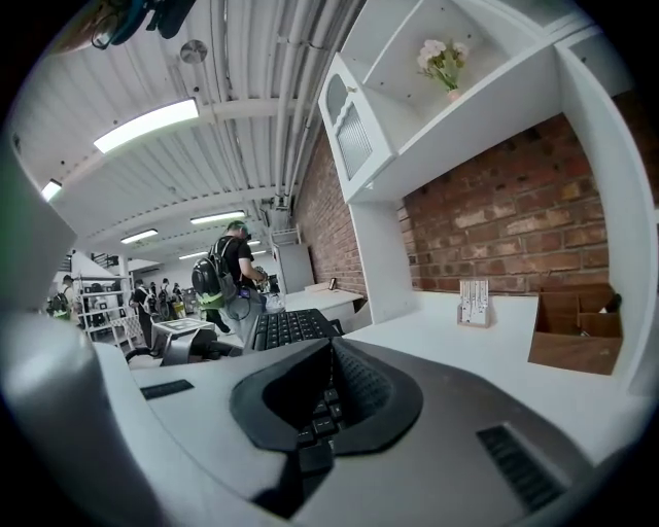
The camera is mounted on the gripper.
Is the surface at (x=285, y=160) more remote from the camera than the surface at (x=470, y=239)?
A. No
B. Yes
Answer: B
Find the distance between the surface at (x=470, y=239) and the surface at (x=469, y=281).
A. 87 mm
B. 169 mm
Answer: B
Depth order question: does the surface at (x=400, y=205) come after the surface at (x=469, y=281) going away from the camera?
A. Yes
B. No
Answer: A
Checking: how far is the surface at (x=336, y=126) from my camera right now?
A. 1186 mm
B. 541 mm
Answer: B
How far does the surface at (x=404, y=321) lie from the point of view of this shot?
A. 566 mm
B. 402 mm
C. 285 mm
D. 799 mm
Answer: A
